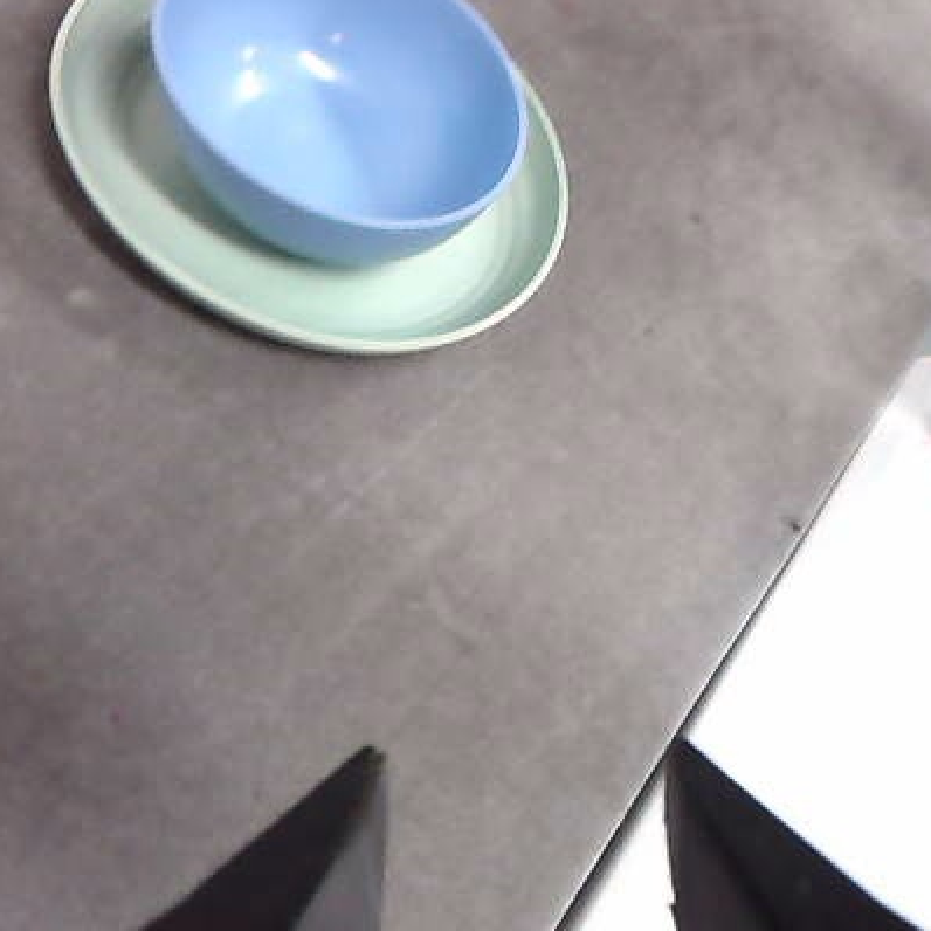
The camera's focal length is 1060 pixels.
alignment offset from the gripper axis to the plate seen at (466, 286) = Left by 27 millimetres / up by 9 millimetres
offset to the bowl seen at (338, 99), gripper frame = Left by 81 millimetres / up by 80 millimetres / forward by 371 millimetres
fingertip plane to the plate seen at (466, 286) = 335 millimetres
